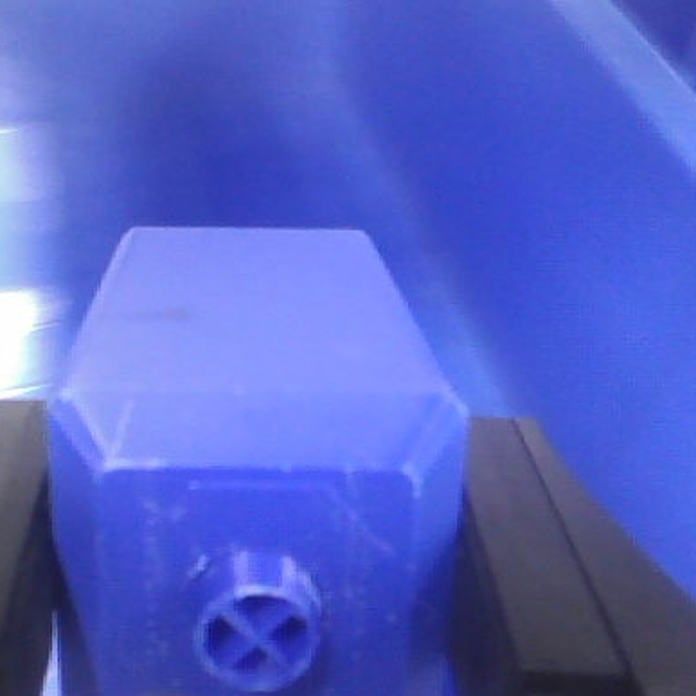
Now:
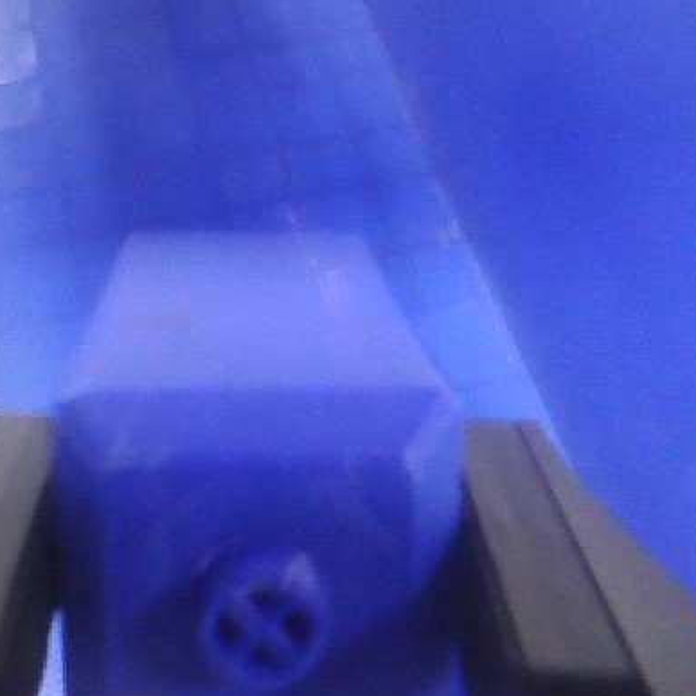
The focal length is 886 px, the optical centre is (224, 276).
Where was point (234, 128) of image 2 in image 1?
[252, 219]
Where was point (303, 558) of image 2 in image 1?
moved
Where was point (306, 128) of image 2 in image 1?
[312, 217]
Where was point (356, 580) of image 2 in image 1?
moved
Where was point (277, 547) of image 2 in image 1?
moved
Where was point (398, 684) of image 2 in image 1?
moved
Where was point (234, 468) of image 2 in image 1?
moved
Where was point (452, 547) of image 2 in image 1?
on the gripper
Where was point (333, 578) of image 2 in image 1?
moved
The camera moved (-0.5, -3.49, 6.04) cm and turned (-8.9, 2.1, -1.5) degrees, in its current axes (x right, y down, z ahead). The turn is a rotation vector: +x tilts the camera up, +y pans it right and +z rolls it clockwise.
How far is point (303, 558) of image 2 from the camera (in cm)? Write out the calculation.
In image 1: it moved, so can't triangulate
Depth ≈ 8.3 cm
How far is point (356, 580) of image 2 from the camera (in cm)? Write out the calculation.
In image 1: it moved, so can't triangulate
Depth ≈ 8.4 cm
